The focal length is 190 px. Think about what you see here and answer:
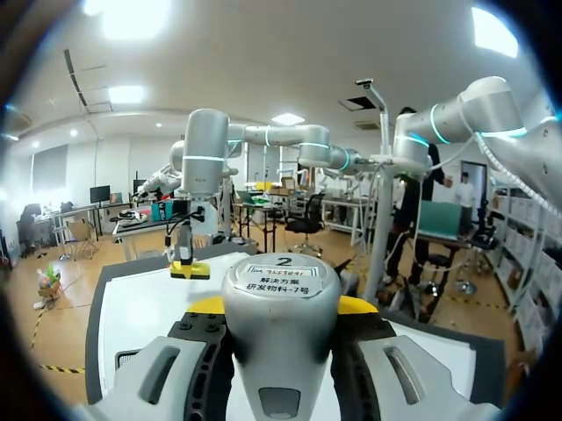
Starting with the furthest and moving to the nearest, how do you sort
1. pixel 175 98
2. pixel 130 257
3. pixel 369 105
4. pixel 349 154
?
pixel 369 105, pixel 175 98, pixel 130 257, pixel 349 154

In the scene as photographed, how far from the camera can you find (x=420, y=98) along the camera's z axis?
1951 mm

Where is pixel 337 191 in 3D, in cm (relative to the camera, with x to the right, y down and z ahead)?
(119.0, -59.0, 411.7)

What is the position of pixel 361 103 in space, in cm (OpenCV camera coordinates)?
(139.0, -210.4, 274.0)

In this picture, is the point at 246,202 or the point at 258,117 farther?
the point at 258,117

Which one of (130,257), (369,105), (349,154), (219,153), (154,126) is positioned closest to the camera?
(219,153)

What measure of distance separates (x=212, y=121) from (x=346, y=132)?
16.705ft

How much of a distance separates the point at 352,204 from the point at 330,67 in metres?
2.185

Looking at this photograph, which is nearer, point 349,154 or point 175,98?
point 349,154

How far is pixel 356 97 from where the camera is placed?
2568mm

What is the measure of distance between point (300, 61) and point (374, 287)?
8.368ft

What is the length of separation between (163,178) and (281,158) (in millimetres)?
4175

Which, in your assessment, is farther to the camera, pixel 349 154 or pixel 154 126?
pixel 154 126

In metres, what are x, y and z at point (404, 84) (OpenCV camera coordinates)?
(1.716, -1.923, 1.747)

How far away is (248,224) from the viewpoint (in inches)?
114.28

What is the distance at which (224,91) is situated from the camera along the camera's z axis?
2.498 meters

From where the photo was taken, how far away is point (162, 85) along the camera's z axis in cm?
181.6

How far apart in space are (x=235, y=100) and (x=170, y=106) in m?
1.337

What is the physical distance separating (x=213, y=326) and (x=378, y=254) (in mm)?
1140

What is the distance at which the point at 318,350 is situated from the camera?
0.064 metres

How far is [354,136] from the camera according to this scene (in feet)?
15.022

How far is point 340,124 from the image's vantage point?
4.101 metres

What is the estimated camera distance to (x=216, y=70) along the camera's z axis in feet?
5.941
